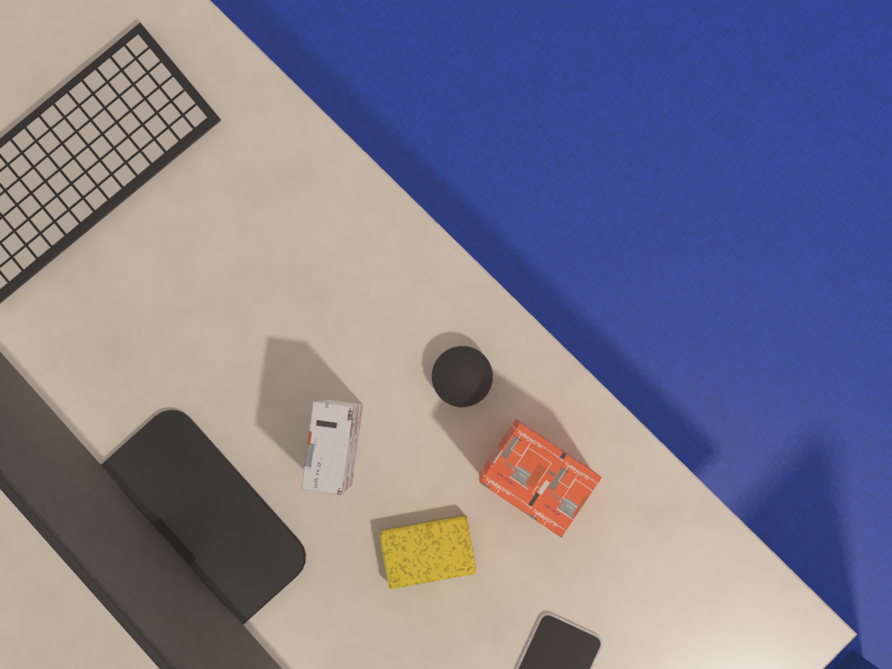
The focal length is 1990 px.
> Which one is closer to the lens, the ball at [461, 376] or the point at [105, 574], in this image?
The point at [105, 574].
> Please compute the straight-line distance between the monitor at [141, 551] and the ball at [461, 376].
39 centimeters.
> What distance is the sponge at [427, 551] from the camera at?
201 centimeters.
